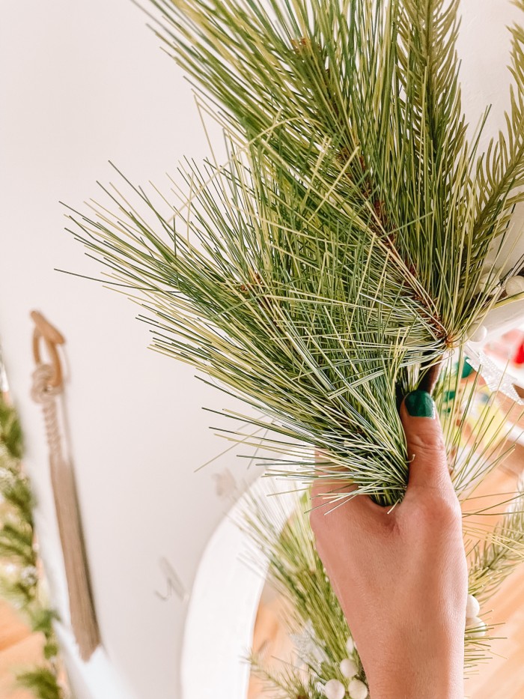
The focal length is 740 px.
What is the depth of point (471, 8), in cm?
22.3
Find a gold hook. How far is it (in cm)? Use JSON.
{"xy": [50, 345], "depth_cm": 63.9}
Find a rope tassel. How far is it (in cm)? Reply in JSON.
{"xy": [66, 502], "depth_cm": 70.6}
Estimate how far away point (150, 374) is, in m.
0.483
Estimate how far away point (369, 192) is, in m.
0.186
